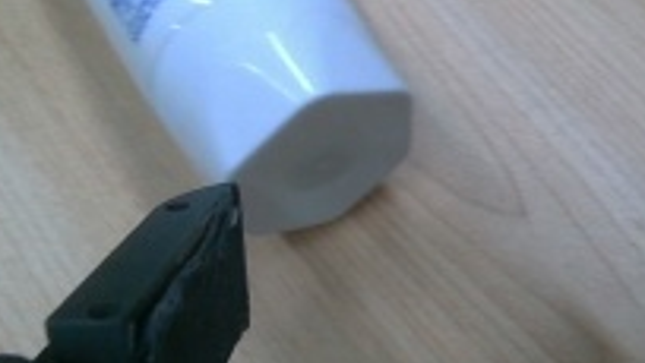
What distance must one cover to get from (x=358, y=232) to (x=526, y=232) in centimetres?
3.2

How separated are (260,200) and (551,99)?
6.6 cm

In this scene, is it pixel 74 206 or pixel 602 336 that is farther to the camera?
pixel 74 206

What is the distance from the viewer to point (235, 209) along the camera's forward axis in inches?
4.04

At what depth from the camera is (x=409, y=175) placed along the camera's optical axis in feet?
0.45

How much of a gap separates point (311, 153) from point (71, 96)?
0.07 m

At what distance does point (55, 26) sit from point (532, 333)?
0.12m

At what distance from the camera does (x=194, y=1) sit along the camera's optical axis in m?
0.11

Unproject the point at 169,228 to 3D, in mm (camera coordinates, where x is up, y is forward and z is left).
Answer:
(-5, 80, 17)

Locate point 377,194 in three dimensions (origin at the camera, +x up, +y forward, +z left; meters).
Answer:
(-0.003, 0.136, -0.011)

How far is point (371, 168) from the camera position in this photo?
121 millimetres

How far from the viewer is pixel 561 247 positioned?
126 millimetres

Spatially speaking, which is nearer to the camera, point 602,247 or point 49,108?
point 602,247

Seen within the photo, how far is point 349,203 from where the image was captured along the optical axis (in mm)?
127

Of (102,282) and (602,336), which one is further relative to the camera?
(602,336)

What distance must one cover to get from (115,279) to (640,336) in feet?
0.30

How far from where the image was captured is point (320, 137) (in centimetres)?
10.7

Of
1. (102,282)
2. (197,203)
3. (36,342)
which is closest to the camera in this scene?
(102,282)

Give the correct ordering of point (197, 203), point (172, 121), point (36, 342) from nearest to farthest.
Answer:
point (197, 203)
point (172, 121)
point (36, 342)

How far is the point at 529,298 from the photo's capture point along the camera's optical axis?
124 millimetres

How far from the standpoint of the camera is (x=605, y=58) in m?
0.14

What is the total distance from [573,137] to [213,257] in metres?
0.09

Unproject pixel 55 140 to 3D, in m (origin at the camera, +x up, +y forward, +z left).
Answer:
(0.008, 0.149, 0.054)
